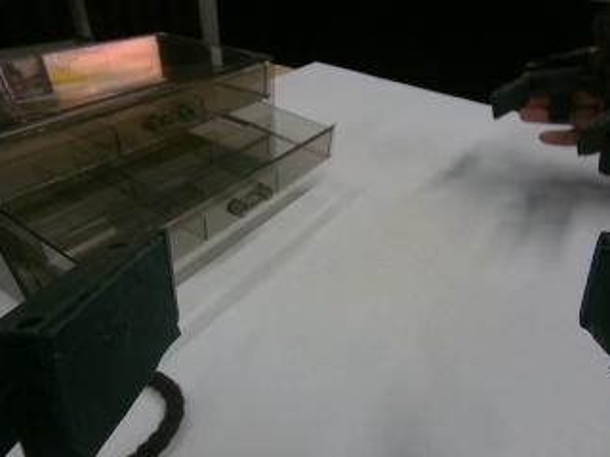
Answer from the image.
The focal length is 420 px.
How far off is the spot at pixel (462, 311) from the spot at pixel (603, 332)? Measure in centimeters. About 20.1 centimeters apart.
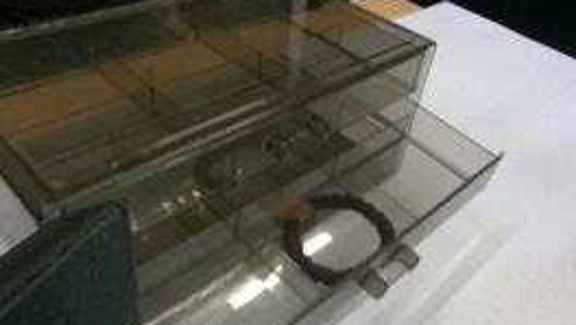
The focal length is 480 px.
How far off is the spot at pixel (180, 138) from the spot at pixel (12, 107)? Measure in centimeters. About 10.8 centimeters apart.
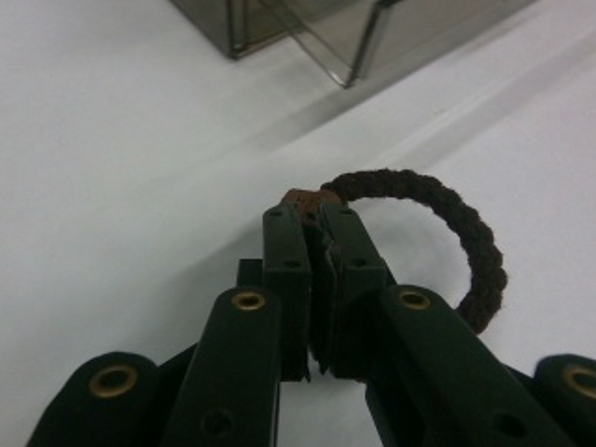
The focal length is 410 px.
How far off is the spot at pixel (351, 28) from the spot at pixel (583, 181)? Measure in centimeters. About 11.6 centimeters apart.
